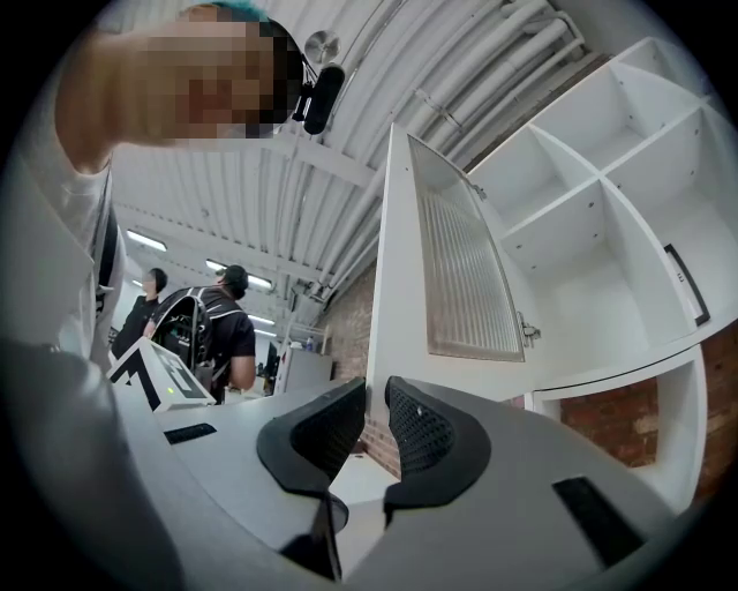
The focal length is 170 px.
the point at (340,307) camera depth: 103.5in.
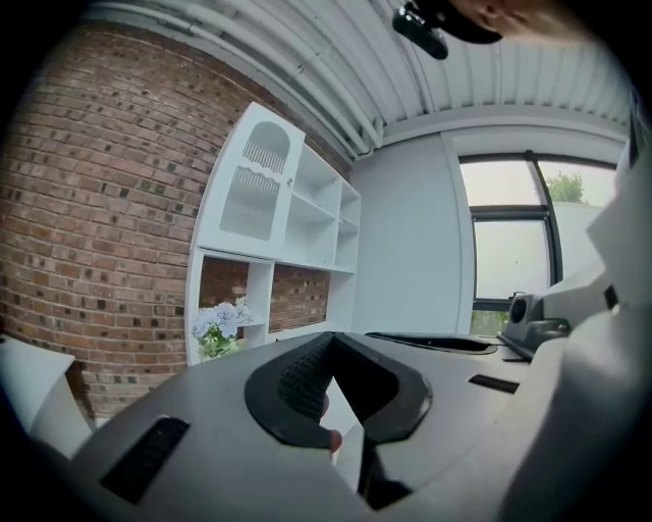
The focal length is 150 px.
the point at (270,119) camera depth: 20.7in.
